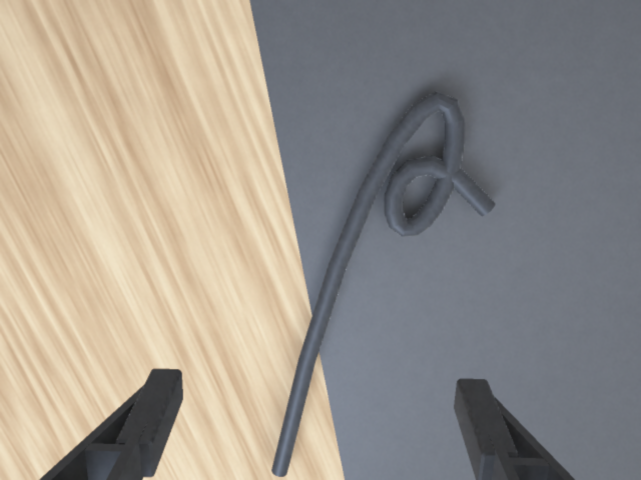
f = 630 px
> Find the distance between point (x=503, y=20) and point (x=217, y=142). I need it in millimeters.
101mm
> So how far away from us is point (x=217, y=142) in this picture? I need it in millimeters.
215mm
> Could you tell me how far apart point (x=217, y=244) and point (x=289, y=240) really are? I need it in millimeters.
26mm
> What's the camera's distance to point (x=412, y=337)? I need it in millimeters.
236mm
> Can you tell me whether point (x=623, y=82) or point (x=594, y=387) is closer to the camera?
point (x=623, y=82)
